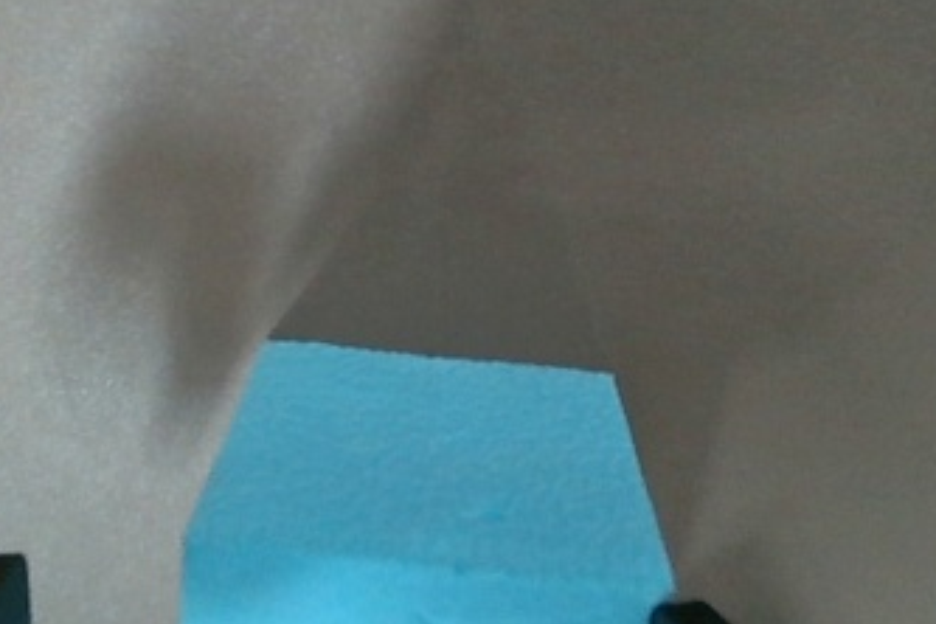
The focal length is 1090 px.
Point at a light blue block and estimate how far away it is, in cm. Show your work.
Pixel: (425, 560)
Edge pixels: (185, 605), (643, 618)
Span in the image = √((643 − 185)² + (618 − 605)²) = 458 px
Physical span ≈ 5.3 cm
Distance from the camera = focal length × physical span / span in the image = 1090 × 5.3 / 458 = 12.6 cm
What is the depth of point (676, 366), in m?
0.182
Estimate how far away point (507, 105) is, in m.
0.171
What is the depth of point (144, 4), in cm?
16.8
